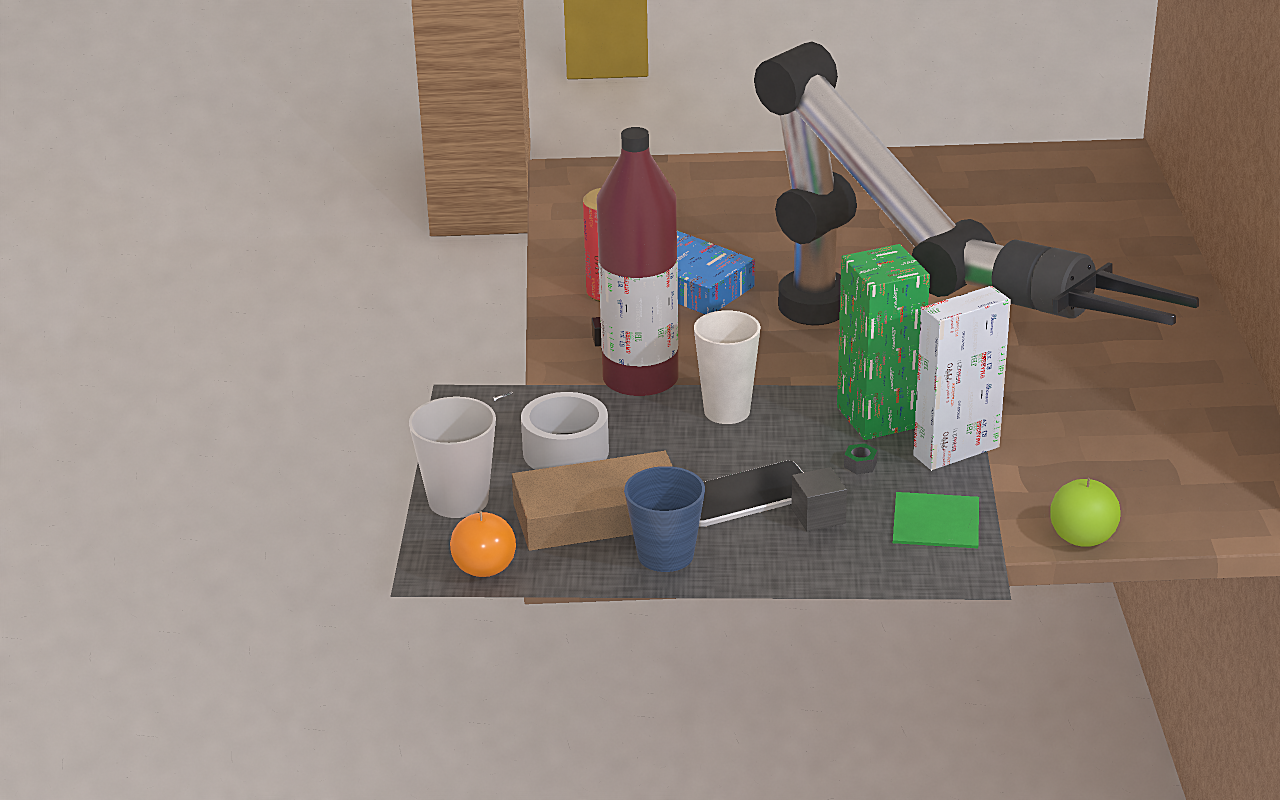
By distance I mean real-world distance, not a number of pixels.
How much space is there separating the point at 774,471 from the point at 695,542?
0.171m

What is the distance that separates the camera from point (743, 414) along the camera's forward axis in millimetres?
2615

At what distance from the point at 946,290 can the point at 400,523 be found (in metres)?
1.344

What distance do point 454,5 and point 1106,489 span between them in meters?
2.128

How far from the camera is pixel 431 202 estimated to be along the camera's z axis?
440.0 centimetres

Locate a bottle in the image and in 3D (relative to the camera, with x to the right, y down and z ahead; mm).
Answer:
[638, 272], at (-2, -141, 2580)

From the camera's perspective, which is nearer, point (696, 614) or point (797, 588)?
point (797, 588)

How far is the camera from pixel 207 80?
5.056 metres

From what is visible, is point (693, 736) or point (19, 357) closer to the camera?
point (693, 736)

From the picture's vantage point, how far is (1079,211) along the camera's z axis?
9.903ft

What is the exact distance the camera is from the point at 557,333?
278.8 centimetres

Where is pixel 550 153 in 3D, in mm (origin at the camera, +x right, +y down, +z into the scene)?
(-181, -499, 4729)

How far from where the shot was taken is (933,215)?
2.580 meters

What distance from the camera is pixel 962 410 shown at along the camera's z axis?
2508mm

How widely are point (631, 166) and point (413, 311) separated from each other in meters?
1.721

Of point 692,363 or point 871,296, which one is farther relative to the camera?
point 692,363

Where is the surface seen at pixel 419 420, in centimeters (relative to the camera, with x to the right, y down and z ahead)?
(-23.3, 2.2, 246.7)

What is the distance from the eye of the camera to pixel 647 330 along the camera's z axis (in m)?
2.622
